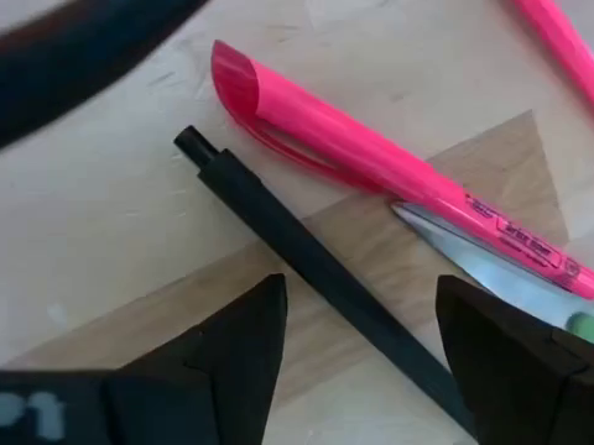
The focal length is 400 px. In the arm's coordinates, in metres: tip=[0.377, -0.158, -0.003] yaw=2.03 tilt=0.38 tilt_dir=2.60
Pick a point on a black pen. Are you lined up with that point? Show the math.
Black pen: pixel (227, 177)
Where the gripper would land: (360, 293)
Offset right in the image ≈ -0.035 m
Offset up in the image ≈ 0.033 m
Image right, in the arm's axes = (cos(yaw), sin(yaw)) = (cos(2.03), sin(2.03)) = (-0.443, 0.896)
Image up, in the arm's axes = (-sin(yaw), cos(yaw)) = (-0.896, -0.443)
Move = offset right · image right + offset up · image up = -0.035 · (-0.443, 0.896) + 0.033 · (-0.896, -0.443) = (-0.014, -0.046) m
Goal = tip + move = (0.377, -0.158) + (-0.014, -0.046) = (0.363, -0.204) m
Length of the move = √((-0.014)² + (-0.046)²) = 0.048 m
Lined up (within 0.02 m)? 0.048 ≥ 0.02, so no
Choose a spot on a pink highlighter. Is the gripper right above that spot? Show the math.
Pink highlighter: pixel (270, 105)
Where the gripper would land: (360, 293)
Offset right in the image ≈ -0.026 m
Offset up in the image ≈ 0.050 m
Image right, in the arm's axes = (cos(yaw), sin(yaw)) = (cos(2.03), sin(2.03)) = (-0.443, 0.896)
Image up, in the arm's axes = (-sin(yaw), cos(yaw)) = (-0.896, -0.443)
Move = offset right · image right + offset up · image up = -0.026 · (-0.443, 0.896) + 0.050 · (-0.896, -0.443) = (-0.033, -0.045) m
Goal = tip + move = (0.377, -0.158) + (-0.033, -0.045) = (0.344, -0.203) m
Length of the move = √((-0.033)² + (-0.045)²) = 0.056 m
Lined up (within 0.02 m)? 0.056 ≥ 0.02, so no
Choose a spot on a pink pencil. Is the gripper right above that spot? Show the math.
Pink pencil: pixel (548, 19)
Where the gripper would land: (360, 293)
Offset right in the image ≈ 0.055 m
Offset up in the image ≈ 0.077 m
Image right, in the arm's axes = (cos(yaw), sin(yaw)) = (cos(2.03), sin(2.03)) = (-0.443, 0.896)
Image up, in the arm's axes = (-sin(yaw), cos(yaw)) = (-0.896, -0.443)
Move = offset right · image right + offset up · image up = 0.055 · (-0.443, 0.896) + 0.077 · (-0.896, -0.443) = (-0.093, 0.015) m
Goal = tip + move = (0.377, -0.158) + (-0.093, 0.015) = (0.284, -0.143) m
Length of the move = √((-0.093)² + 0.015²) = 0.094 m
Lined up (within 0.02 m)? 0.094 ≥ 0.02, so no
